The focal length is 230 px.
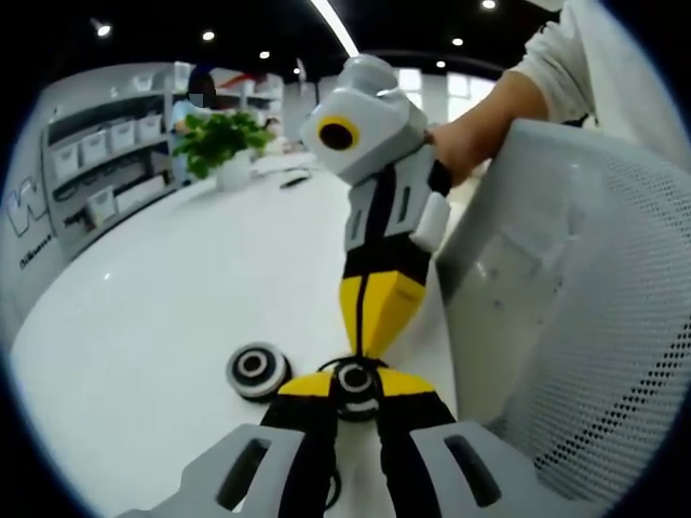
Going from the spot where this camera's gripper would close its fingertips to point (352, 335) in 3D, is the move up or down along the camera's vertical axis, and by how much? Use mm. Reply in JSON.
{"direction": "up", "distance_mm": 19}

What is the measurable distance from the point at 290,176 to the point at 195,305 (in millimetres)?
648

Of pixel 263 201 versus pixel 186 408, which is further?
pixel 263 201

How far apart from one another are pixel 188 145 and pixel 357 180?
28.33 inches

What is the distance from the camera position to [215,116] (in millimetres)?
549

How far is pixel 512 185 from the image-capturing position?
17.5cm

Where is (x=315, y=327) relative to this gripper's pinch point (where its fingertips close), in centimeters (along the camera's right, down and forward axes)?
(-3.2, -0.8, 6.4)

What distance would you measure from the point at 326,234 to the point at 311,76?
568.1 centimetres

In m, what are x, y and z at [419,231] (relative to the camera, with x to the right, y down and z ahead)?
(0.035, -0.017, 0.114)

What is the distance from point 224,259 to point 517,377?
343 millimetres

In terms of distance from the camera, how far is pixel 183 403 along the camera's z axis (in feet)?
0.361

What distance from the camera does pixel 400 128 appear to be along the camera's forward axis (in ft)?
0.390

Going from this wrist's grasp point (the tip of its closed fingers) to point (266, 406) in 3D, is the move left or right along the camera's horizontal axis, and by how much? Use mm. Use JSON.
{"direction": "left", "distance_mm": 58}

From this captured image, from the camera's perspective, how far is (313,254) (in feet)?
0.910

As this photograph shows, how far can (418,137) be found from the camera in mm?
125

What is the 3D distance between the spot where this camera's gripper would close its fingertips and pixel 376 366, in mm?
12

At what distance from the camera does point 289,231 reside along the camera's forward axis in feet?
1.111

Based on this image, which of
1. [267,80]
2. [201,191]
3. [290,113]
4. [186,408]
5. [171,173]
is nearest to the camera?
[186,408]

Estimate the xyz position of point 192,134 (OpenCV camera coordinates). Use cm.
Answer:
(-53.4, -43.9, 54.3)

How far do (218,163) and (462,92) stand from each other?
5351 mm

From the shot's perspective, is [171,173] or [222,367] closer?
[222,367]

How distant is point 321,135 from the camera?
0.434 feet

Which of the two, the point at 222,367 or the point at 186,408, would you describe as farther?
the point at 222,367

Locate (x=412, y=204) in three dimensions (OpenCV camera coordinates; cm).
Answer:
(3.4, -3.3, 12.1)

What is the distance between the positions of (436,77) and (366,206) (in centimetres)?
556.2

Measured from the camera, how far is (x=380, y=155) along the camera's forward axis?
0.141m

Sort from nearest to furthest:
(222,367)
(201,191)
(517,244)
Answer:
1. (222,367)
2. (517,244)
3. (201,191)
